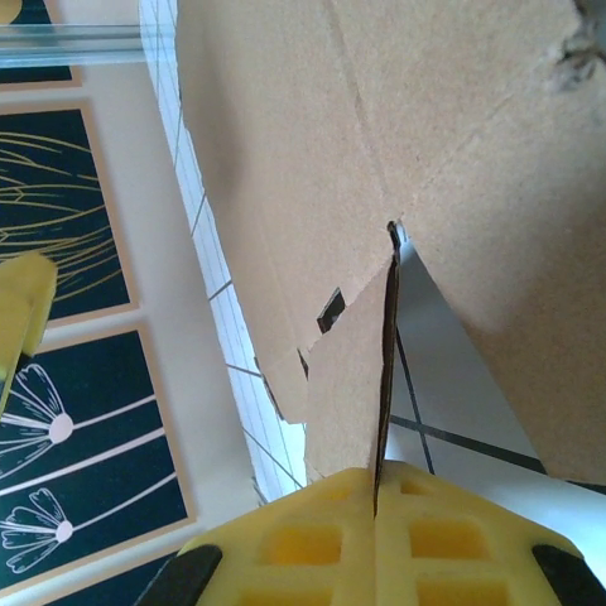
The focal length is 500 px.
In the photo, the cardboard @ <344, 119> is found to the left of the gripper.
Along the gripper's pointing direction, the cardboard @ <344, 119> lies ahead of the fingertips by 13 centimetres.
